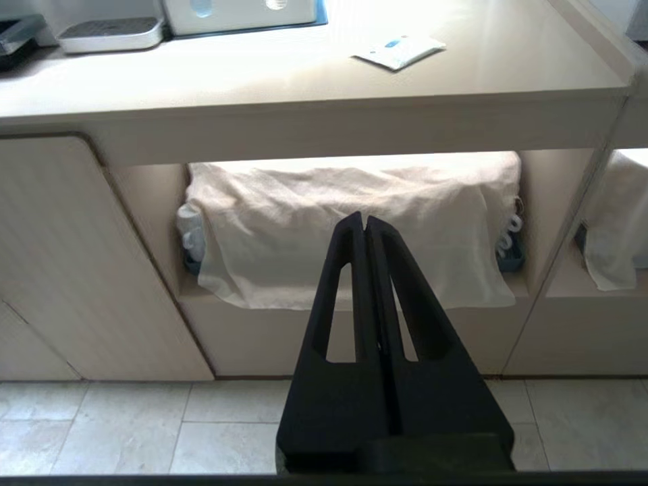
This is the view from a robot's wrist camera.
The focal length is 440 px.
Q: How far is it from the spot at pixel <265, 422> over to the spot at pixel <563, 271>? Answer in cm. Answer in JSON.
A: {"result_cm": 87}
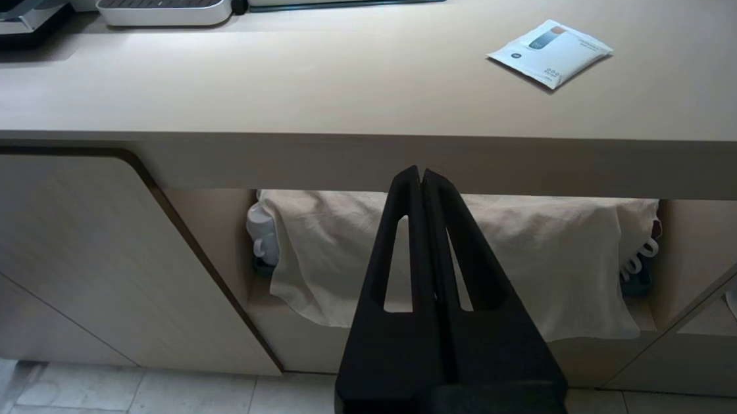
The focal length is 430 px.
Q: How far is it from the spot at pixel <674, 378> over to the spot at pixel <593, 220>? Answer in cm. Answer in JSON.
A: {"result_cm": 58}
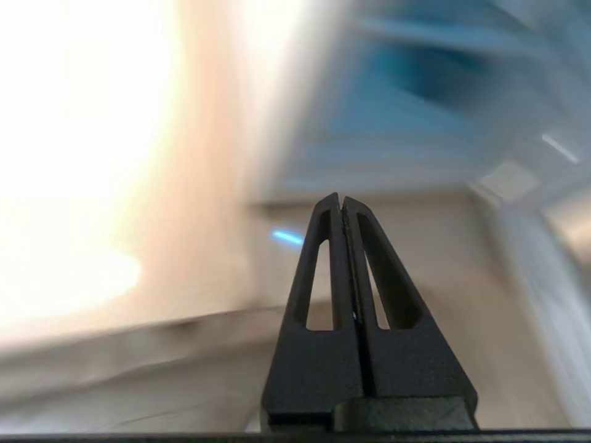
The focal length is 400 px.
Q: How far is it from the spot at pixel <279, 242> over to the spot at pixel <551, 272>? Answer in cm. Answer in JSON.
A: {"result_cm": 35}
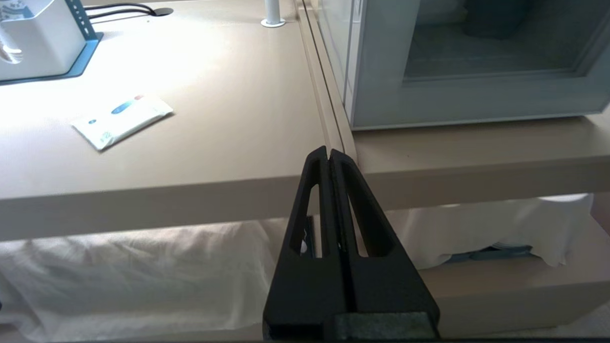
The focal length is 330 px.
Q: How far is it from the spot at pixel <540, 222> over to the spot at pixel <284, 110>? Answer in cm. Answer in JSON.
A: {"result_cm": 65}
